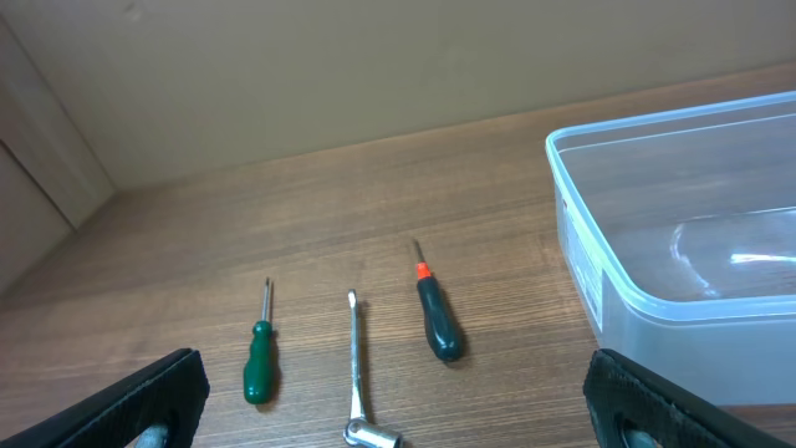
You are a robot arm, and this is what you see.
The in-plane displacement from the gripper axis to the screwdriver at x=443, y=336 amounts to 31 mm right and 118 mm down.
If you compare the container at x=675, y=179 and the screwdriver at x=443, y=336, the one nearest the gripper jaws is the screwdriver.
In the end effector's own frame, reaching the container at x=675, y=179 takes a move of 217 mm right, 34 mm down and 227 mm forward.
